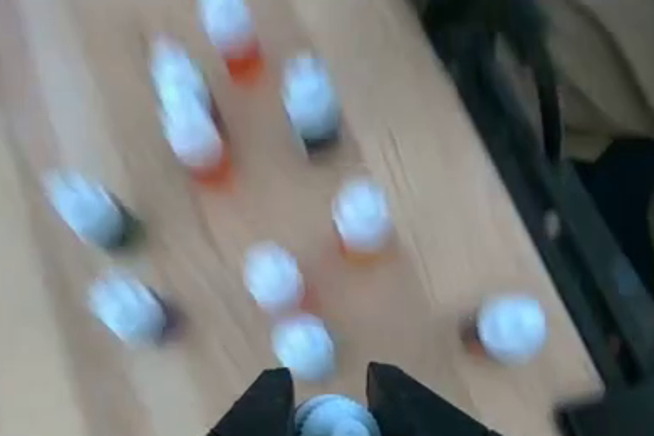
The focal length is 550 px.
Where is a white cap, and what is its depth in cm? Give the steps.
Pixel: (510, 329)
Endpoints: (477, 329), (545, 329)
Apparent span = 545 - 477 = 68 px
Physical span ≈ 1.9 cm
Depth = focal length * physical span / apparent span = 550 * 1.9 / 68 = 15.4 cm
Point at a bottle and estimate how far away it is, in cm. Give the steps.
Pixel: (223, 9)
Endpoints: (209, 37), (252, 22)
Apparent span = sqrt((252 - 209)^2 + (37 - 22)^2) = 46 px
Physical span ≈ 1.6 cm
Depth = focal length * physical span / apparent span = 550 * 1.6 / 46 = 19.1 cm
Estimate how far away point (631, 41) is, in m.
0.461
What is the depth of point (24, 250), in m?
0.219
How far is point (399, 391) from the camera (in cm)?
9.1
